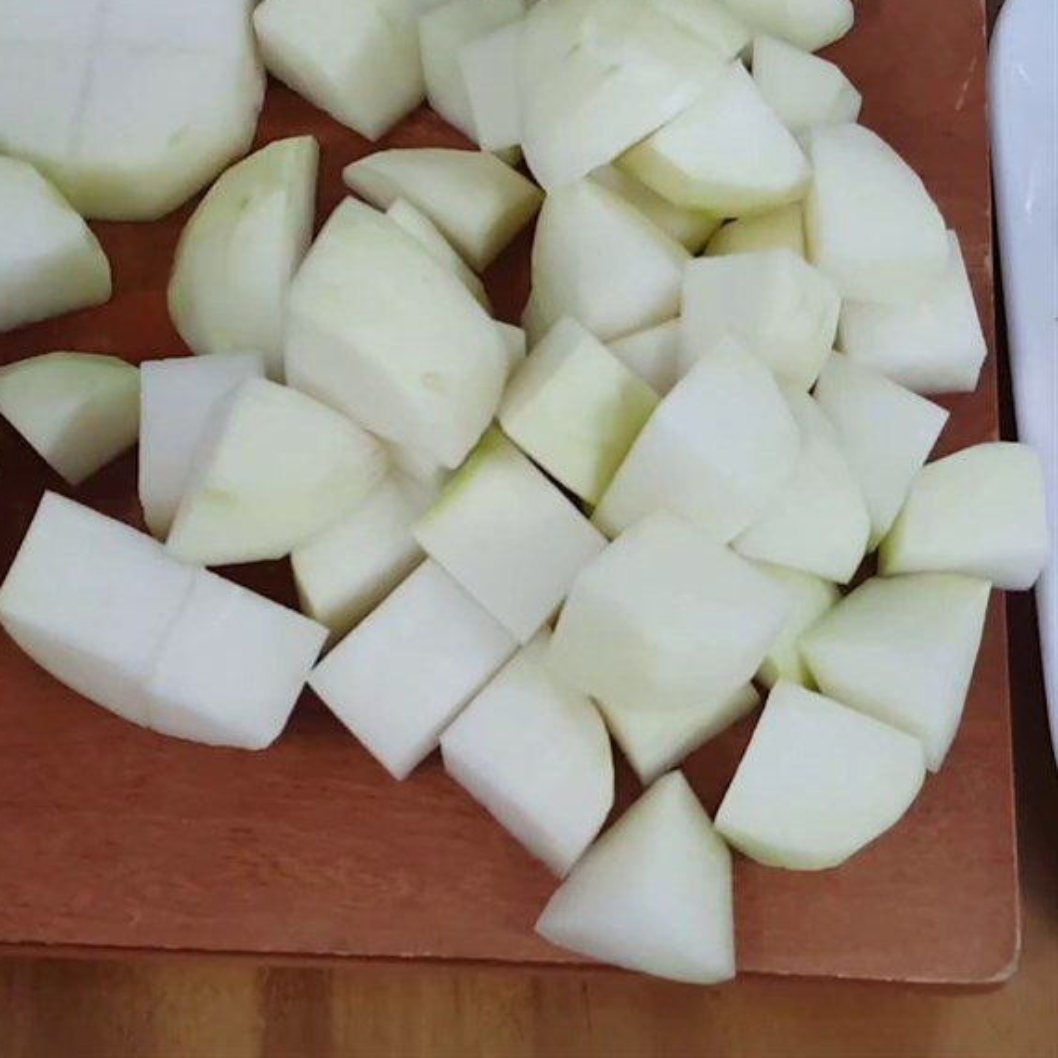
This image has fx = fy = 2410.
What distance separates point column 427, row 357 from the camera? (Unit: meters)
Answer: 0.434 m
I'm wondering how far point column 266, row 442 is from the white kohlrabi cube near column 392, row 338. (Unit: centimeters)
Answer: 2.9 cm
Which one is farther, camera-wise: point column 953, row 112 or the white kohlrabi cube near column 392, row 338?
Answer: point column 953, row 112
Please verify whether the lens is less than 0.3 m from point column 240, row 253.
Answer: no
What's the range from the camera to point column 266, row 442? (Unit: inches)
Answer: 17.0 in
